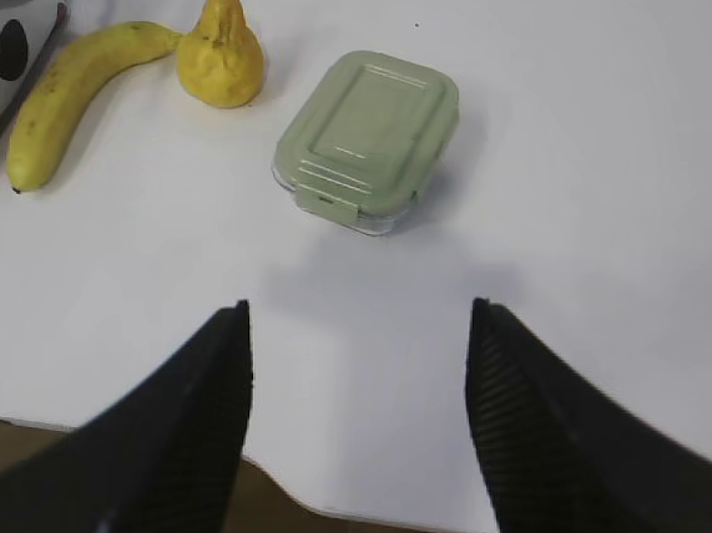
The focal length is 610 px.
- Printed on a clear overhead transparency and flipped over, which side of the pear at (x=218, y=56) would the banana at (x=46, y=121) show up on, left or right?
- Right
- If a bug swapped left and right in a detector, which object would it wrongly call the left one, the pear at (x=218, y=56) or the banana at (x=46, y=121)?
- The pear
